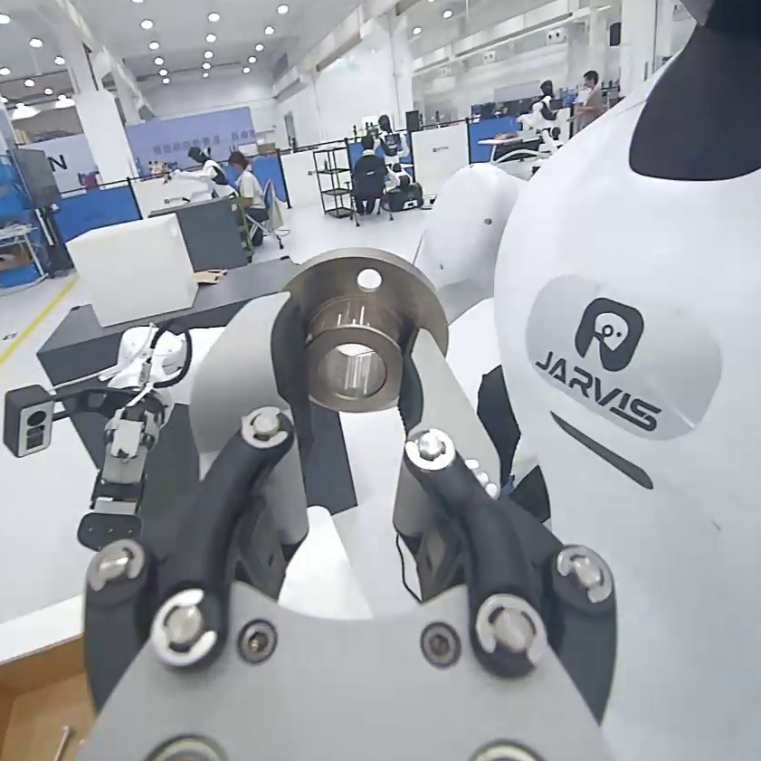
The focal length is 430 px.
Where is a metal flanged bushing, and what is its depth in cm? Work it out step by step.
Location: (366, 303)
Endpoints: (354, 249), (389, 407)
Size in the image = sqrt((389 - 354)^2 + (407 - 249)^2) = 162 px
True size ≈ 5.2 cm
Depth = focal length * true size / size in the image = 430 * 5.2 / 162 = 13.8 cm
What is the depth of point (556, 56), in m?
6.31
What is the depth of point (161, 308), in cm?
122.9
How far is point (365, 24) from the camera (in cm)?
669.3
